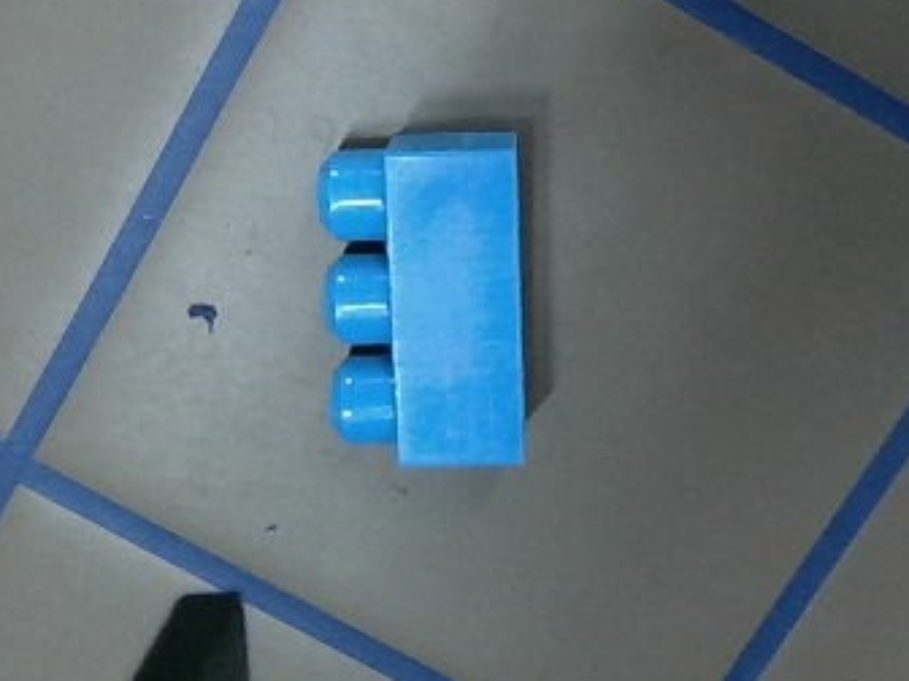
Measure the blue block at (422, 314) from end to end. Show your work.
Physical size ≈ 9.6 cm
Endpoints: (417, 137), (427, 464)
Apparent size = √((427 − 417)² + (464 − 137)²) = 327 px
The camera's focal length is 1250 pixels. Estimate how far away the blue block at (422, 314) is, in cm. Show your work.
Distance from the camera = focal length × physical size ÷ apparent size = 1250 × 9.6 ÷ 327 = 36.7 cm
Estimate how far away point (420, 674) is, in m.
0.412
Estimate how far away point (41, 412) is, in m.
0.395
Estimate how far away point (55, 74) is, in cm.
37.4
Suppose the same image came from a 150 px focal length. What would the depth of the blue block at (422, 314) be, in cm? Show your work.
Distance from the camera = focal length × physical size ÷ apparent size = 150 × 9.6 ÷ 327 = 4.4 cm
